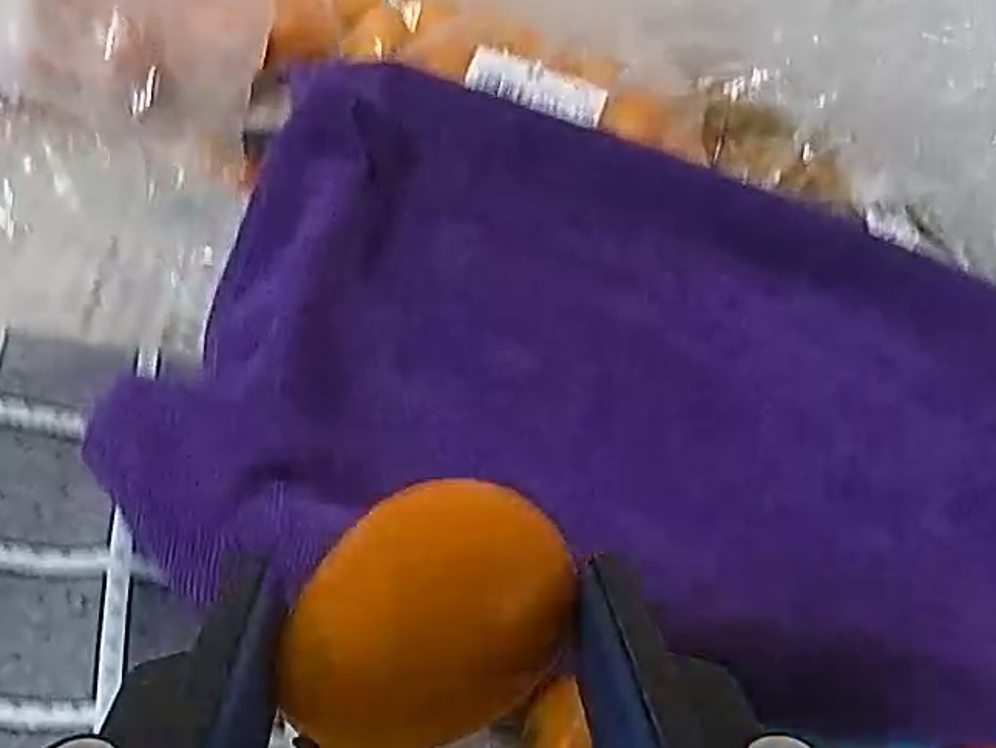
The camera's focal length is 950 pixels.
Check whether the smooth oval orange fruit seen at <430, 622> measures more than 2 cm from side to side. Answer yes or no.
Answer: Yes
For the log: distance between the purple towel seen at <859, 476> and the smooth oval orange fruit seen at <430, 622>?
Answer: Approx. 24.5 cm
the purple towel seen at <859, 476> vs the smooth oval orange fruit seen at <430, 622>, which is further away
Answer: The purple towel
